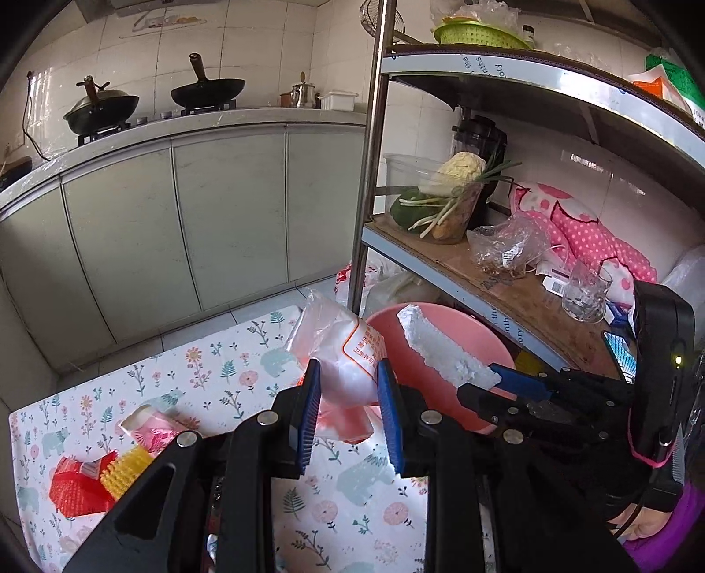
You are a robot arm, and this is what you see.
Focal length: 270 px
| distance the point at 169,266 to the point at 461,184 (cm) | 88.9 |
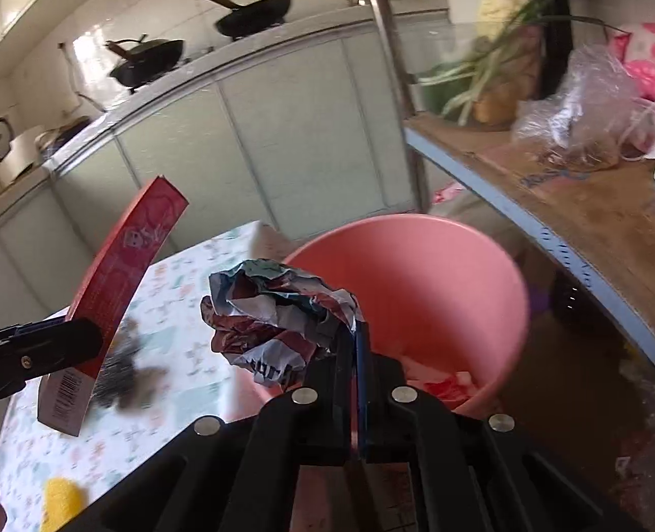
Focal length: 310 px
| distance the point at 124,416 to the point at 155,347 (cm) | 8.4 |
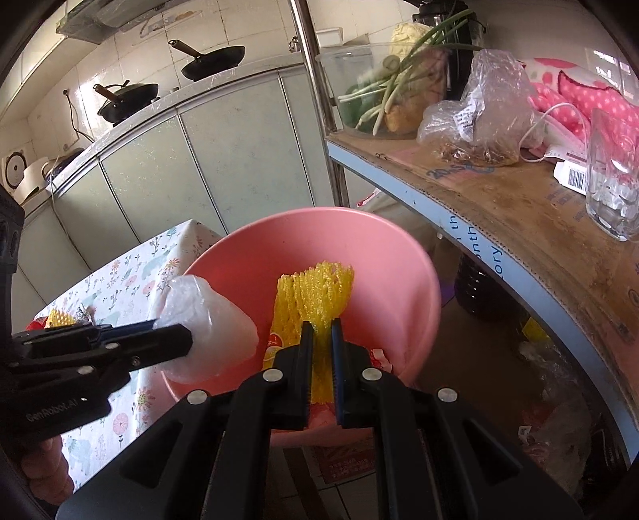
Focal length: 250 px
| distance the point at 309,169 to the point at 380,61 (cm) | 70.6 |
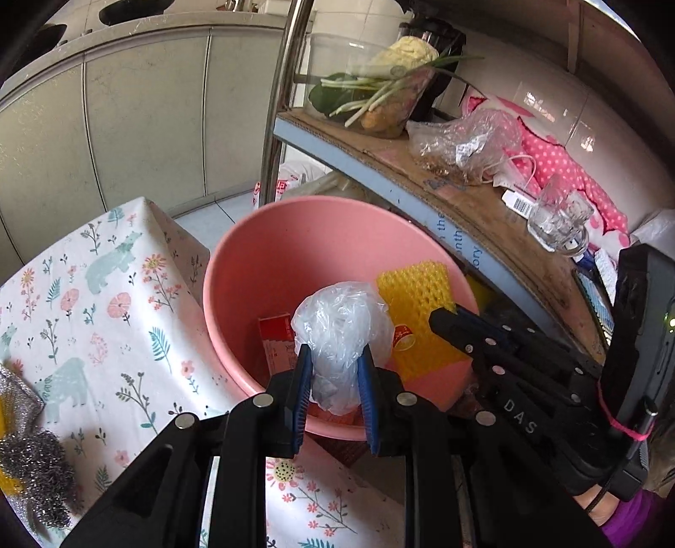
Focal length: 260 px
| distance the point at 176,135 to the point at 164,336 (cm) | 81.2 |
